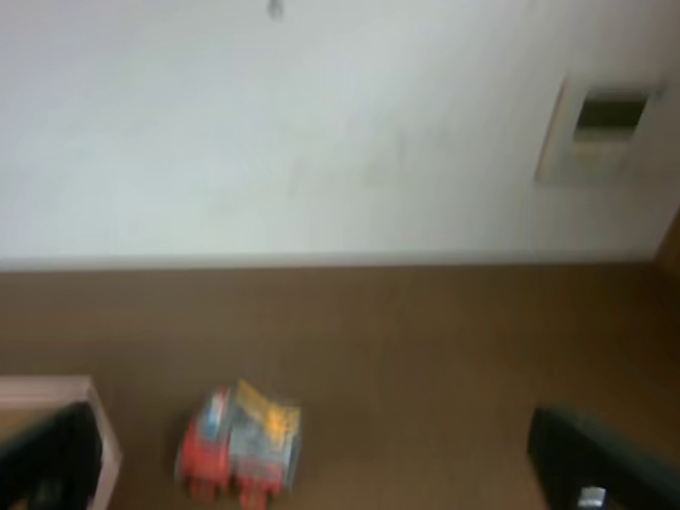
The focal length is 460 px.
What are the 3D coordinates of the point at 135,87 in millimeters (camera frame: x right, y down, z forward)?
(-238, -195, 521)

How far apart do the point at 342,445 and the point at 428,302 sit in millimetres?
244

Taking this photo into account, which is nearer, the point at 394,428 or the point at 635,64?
the point at 394,428

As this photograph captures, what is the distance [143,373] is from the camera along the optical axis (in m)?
0.475

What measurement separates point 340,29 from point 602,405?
485 millimetres

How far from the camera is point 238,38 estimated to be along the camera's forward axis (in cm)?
50.5

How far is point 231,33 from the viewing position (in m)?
0.501

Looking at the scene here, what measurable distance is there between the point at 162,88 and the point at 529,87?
439 millimetres

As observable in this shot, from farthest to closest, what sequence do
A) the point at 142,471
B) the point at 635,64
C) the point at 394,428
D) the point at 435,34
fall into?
1. the point at 635,64
2. the point at 435,34
3. the point at 394,428
4. the point at 142,471

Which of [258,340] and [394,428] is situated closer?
[394,428]

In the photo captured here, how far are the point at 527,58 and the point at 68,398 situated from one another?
58.0cm

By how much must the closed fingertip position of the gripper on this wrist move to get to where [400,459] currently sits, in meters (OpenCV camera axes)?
(0.057, 0.147, 0.315)

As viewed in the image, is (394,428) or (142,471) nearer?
(142,471)

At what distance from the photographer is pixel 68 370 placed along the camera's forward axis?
1.553 ft

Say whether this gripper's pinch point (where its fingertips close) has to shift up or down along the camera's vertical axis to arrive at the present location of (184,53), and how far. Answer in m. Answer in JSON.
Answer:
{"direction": "up", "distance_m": 0.262}

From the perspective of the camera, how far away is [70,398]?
12.87 inches

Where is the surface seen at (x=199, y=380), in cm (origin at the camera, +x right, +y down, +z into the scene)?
(-14.7, 13.1, 47.2)

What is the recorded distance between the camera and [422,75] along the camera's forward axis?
546mm

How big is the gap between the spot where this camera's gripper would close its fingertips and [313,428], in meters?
0.363

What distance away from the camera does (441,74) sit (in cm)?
54.7

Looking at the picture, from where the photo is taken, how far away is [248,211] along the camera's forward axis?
0.622 m

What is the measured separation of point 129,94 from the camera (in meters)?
0.524

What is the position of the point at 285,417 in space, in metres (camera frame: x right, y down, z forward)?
(-0.042, 0.125, 0.353)

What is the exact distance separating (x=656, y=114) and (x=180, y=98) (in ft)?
1.950

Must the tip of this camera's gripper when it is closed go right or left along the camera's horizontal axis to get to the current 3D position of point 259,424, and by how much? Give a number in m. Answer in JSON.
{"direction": "left", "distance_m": 0.057}

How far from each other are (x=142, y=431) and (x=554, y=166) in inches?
23.01

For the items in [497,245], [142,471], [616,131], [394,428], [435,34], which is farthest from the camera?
[497,245]
